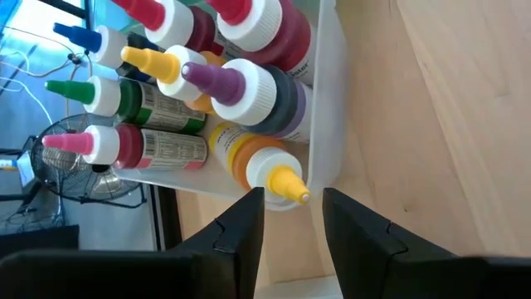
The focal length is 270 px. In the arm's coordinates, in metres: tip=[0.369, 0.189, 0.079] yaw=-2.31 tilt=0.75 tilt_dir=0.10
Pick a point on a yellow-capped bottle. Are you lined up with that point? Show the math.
Yellow-capped bottle: pixel (265, 169)
Where the gripper would land if lowered vertically: (303, 198)
Offset right in the picture ≈ -0.023 m
Offset up in the picture ≈ 0.012 m
Picture right, in the arm's axes = (cos(yaw), sin(yaw)) = (cos(-2.31), sin(-2.31)) = (-0.674, -0.739)
Picture up, in the arm's axes = (-sin(yaw), cos(yaw)) = (0.739, -0.674)
Move = offset right × picture right + offset up × picture up = -0.023 × (-0.674, -0.739) + 0.012 × (0.739, -0.674) = (0.024, 0.009) m
Target = tip + move = (0.369, 0.189) + (0.024, 0.009) = (0.393, 0.198) m
Distance to move = √(0.024² + 0.009²) = 0.026 m
Lined up (within 0.02 m)? 0.026 ≥ 0.02, so no
